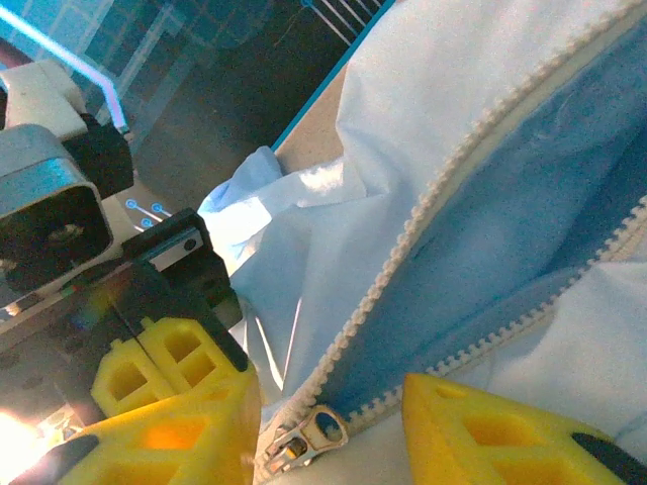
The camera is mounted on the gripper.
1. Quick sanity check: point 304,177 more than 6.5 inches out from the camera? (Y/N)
Y
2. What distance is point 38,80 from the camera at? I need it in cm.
11.5 centimeters
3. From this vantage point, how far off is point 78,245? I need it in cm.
11.8 centimeters
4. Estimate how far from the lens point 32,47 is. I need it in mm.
559 millimeters
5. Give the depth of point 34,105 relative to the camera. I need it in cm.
11.0 centimeters
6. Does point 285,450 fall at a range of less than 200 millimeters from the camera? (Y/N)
Y
